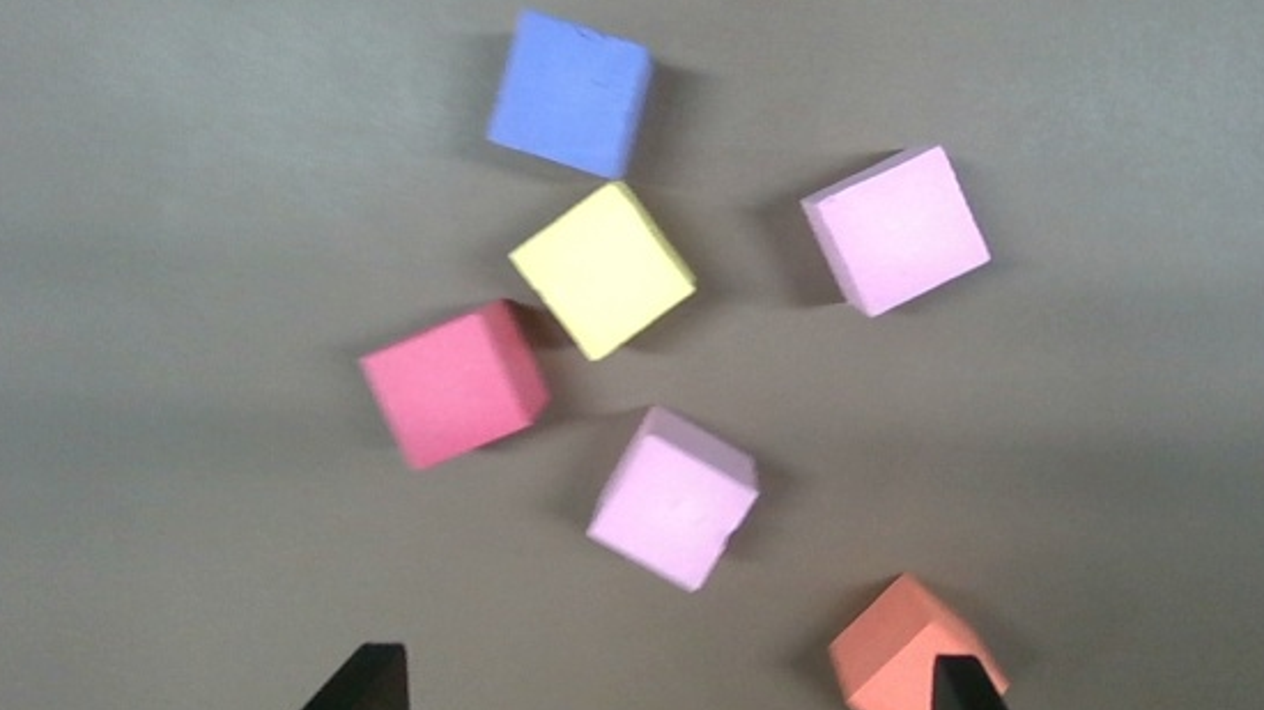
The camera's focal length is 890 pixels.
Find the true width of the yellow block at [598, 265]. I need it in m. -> 0.062 m.
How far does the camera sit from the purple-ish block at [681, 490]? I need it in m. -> 0.434 m.
